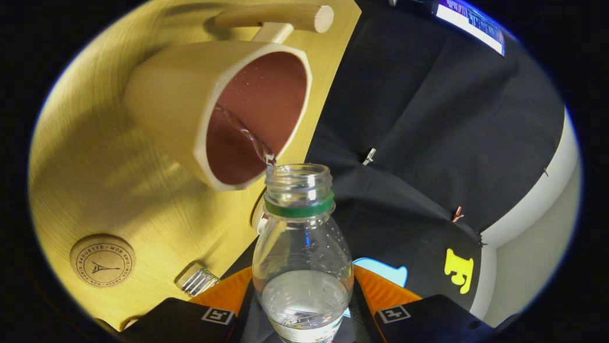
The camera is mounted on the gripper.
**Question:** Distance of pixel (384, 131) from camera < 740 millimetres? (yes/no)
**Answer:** no

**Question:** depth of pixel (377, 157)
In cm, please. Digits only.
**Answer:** 103.9

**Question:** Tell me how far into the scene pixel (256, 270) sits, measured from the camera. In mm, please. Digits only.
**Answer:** 96

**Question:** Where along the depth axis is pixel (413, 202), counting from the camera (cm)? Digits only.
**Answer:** 93.6

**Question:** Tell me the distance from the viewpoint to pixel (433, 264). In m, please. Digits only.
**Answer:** 0.637

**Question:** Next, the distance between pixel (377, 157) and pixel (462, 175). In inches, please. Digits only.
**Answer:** 21.9

